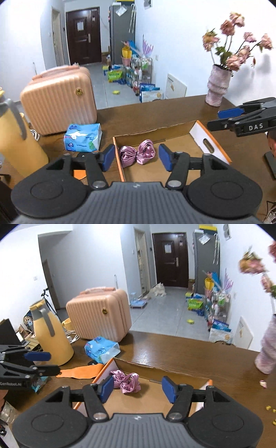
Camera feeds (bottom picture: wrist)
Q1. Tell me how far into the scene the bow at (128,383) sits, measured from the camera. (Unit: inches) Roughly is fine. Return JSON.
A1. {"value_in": 15}

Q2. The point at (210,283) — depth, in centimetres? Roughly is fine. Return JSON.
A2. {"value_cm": 191}

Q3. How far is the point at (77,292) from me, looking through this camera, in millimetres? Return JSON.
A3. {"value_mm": 3096}

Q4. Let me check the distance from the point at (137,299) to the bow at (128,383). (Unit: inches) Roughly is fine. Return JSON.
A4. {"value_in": 116}

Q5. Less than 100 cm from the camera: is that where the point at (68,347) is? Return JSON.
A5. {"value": true}

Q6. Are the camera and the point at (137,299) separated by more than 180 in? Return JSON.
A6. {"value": false}

